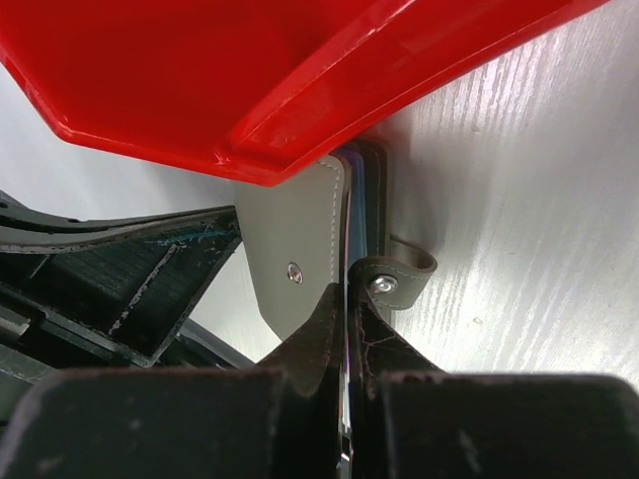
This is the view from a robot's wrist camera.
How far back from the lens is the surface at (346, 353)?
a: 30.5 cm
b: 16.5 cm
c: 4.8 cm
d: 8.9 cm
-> d
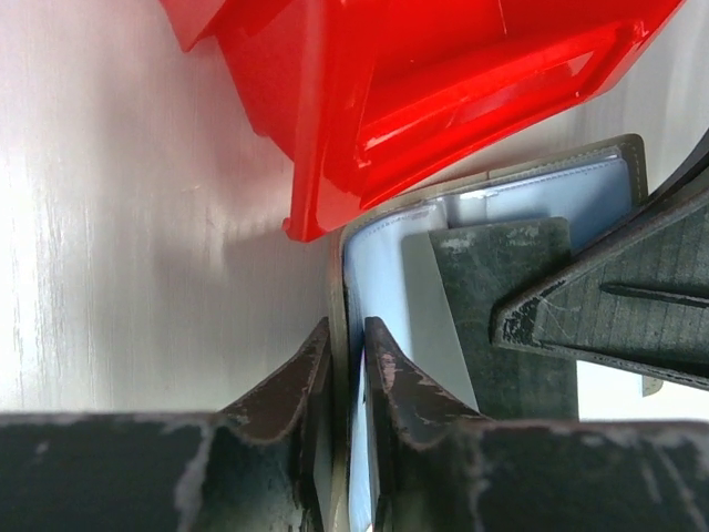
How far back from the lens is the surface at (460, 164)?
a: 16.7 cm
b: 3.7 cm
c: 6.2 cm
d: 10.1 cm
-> a
